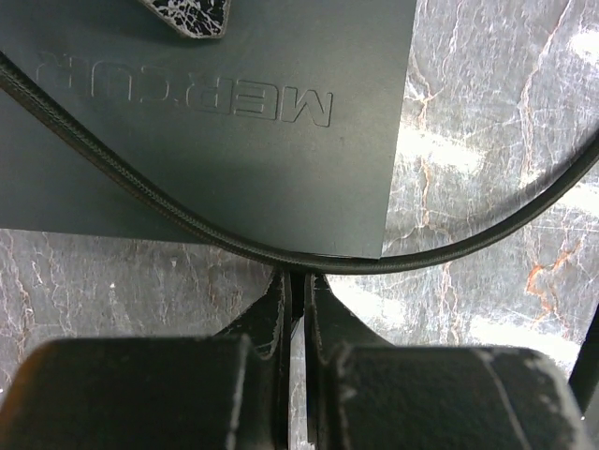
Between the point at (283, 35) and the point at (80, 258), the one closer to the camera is the point at (283, 35).
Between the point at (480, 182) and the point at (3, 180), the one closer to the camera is the point at (3, 180).
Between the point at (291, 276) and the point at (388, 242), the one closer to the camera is the point at (291, 276).
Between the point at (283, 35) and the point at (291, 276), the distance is 8.1 centimeters.
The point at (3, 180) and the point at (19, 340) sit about 7.1 centimeters from each other.
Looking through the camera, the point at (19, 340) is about 14.6 centimeters away.
